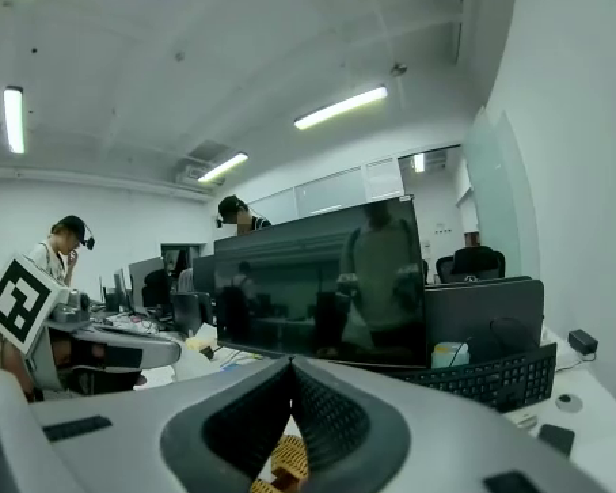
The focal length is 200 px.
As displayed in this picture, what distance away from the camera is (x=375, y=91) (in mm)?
1999

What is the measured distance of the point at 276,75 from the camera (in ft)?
7.466

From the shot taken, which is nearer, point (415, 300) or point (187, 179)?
point (415, 300)

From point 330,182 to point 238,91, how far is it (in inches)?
77.56

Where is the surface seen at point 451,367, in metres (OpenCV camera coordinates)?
(0.273, 0.223, 0.309)

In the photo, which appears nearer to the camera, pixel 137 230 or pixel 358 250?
pixel 358 250

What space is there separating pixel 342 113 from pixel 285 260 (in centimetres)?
333.9

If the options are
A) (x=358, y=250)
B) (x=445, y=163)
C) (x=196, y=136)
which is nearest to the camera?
(x=358, y=250)

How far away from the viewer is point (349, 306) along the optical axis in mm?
432

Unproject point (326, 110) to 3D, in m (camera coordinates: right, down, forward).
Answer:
(0.242, -1.666, 2.266)

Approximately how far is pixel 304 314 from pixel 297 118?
2.664 metres

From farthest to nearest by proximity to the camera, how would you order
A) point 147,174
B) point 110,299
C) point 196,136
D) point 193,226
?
1. point 193,226
2. point 147,174
3. point 196,136
4. point 110,299

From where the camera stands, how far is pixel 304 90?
265.5cm

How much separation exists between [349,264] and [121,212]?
15.283ft

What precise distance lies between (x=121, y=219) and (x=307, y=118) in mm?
3866

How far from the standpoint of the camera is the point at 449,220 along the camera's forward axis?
8.573 ft

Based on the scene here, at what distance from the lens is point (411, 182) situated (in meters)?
2.798

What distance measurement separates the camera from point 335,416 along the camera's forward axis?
0.224ft

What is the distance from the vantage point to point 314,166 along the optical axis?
3.276 meters

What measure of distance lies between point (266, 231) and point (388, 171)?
9.032ft

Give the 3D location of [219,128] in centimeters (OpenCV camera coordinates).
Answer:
(-148.4, -203.3, 303.9)

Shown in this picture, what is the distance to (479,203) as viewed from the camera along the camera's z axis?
218.3 cm

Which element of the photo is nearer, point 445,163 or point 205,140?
point 445,163
